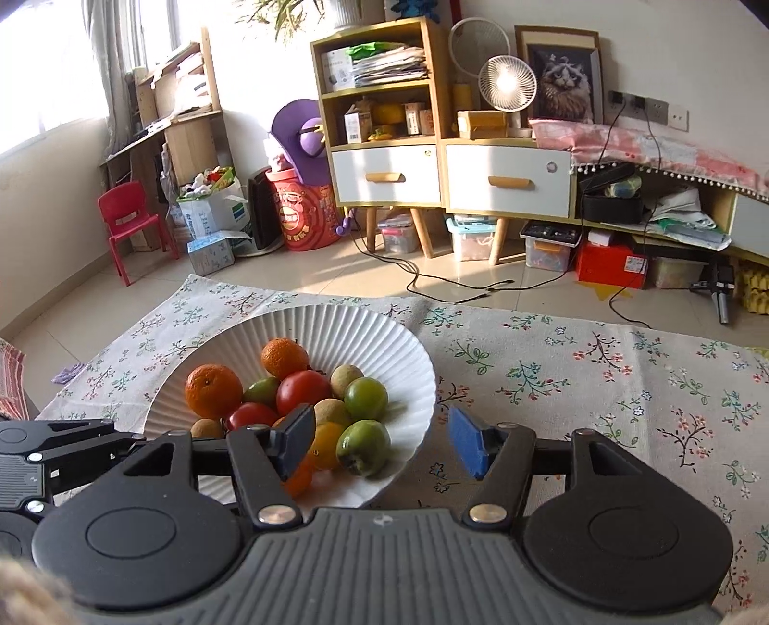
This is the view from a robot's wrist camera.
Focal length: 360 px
(1) I'd like to know which is nearer the camera: the green fruit at (364, 443) or the white ribbed plate.
Solution: the green fruit
(2) How wide is the green fruit at (364, 443), so I know how far to open the claw?
Solution: 1 in
(3) What is the distance between the white ribbed plate at (337, 335) and the green fruit at (364, 443), measured point to point?
Solution: 5 in
(4) Tell me the distance from the camera to the red bucket.
Solution: 52 in
